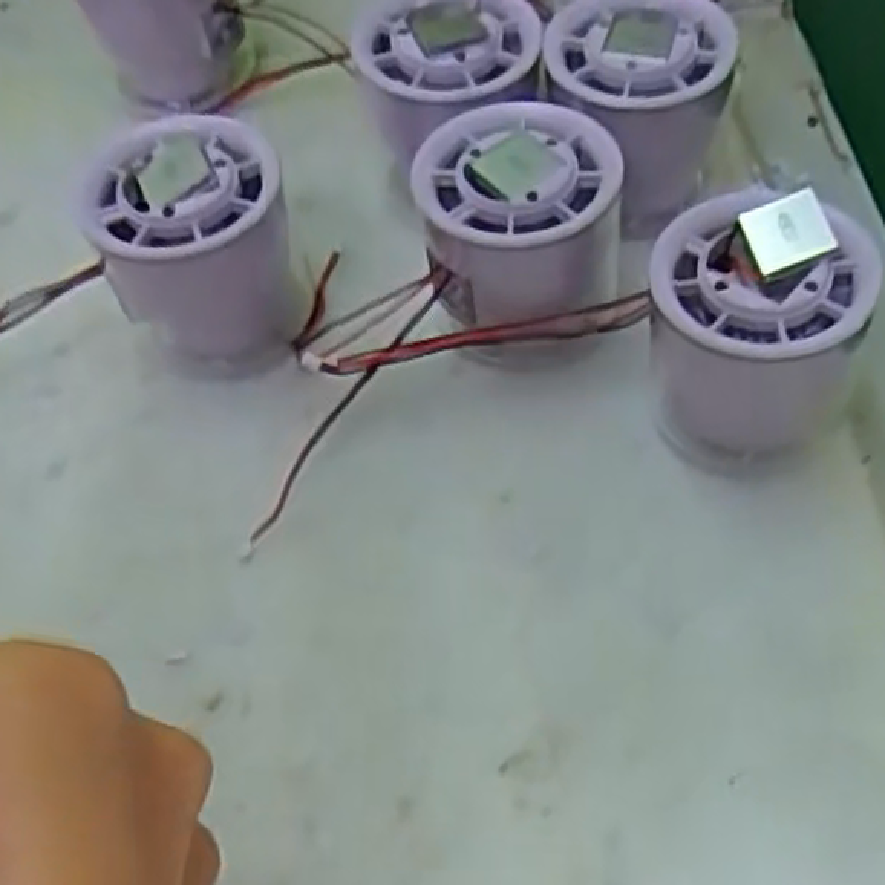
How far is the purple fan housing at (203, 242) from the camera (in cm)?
34.2
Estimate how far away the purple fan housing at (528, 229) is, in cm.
34.1
